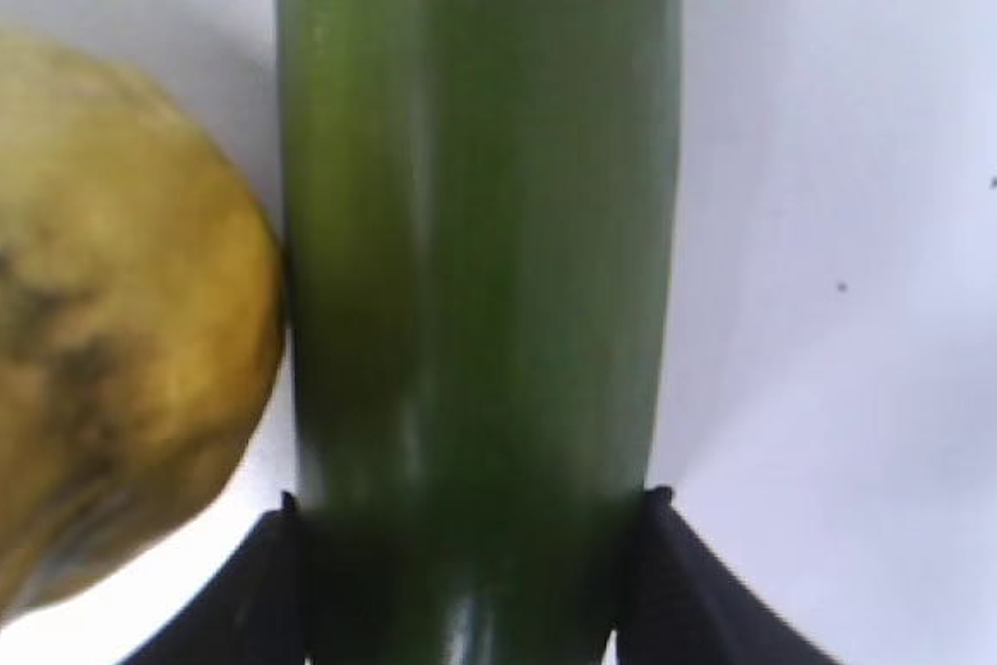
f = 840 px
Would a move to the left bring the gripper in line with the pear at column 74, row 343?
yep

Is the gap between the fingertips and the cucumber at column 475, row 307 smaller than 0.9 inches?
nope

